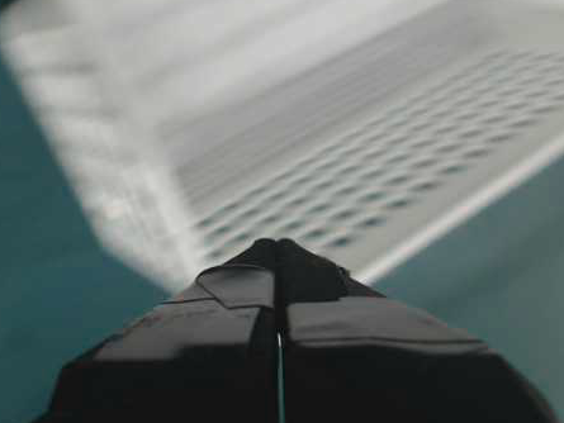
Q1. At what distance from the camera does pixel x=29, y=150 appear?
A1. Estimated at 34.0 centimeters.

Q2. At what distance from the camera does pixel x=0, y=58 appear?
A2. Estimated at 33.1 centimeters.

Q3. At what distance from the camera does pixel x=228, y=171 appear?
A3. Estimated at 39.2 centimeters.

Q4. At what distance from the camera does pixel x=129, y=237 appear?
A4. Estimated at 31.1 centimeters.

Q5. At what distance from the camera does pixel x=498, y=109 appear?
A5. Estimated at 38.0 centimeters.

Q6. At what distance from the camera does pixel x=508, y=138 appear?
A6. Estimated at 34.8 centimeters.

